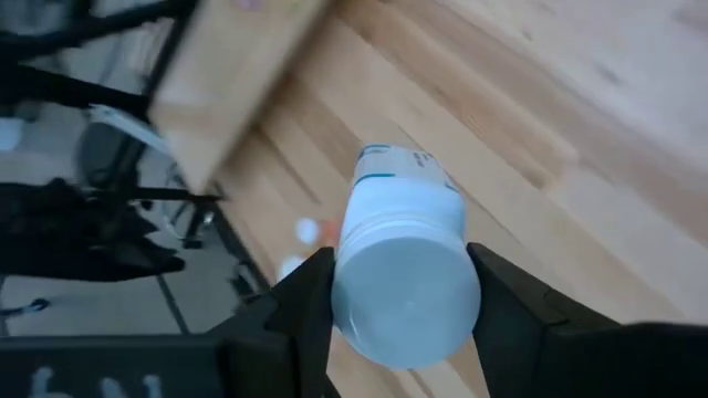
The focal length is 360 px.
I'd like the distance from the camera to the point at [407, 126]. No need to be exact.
Depth: 39 cm.

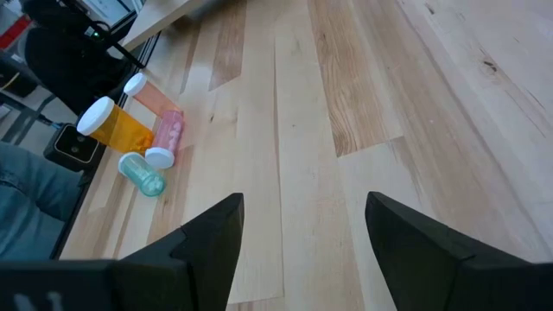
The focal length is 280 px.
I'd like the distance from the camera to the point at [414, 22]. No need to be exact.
Depth: 22 cm.

